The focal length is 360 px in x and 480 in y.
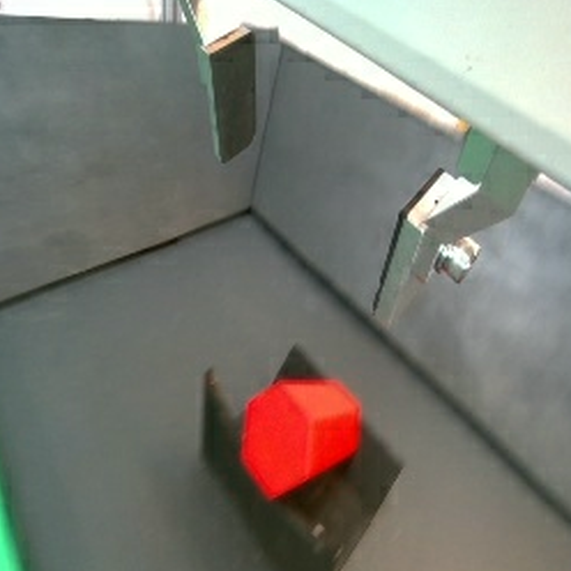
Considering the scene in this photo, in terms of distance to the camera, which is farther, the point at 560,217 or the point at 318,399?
the point at 560,217

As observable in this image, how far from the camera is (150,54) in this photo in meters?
0.45

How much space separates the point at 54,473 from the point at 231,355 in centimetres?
16.2

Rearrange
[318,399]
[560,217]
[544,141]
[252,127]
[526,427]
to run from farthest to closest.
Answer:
[560,217] → [526,427] → [318,399] → [252,127] → [544,141]

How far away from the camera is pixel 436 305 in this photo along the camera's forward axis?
1.311 feet

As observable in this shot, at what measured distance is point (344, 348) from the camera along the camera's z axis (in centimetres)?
40.0

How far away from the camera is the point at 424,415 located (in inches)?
14.29

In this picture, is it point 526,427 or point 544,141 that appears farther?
point 526,427

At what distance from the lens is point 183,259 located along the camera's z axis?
44.0cm

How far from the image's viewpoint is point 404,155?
18.00 inches

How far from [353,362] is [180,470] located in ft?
0.64

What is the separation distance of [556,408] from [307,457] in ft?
0.91

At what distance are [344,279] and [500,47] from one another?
1.262 feet

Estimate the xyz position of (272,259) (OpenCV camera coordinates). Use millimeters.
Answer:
(-17, -26, 477)

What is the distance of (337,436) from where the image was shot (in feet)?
0.82

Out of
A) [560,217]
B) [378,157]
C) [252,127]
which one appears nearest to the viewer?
[252,127]

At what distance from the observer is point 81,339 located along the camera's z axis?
338mm

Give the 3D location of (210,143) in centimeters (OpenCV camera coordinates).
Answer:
(-10.2, -14.5, 49.0)

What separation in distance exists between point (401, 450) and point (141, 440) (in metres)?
0.23

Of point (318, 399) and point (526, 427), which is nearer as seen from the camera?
point (318, 399)

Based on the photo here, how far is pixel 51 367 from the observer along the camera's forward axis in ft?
1.03

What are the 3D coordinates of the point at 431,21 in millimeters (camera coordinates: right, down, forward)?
(28, -39, 70)

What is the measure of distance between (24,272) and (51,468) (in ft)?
0.54
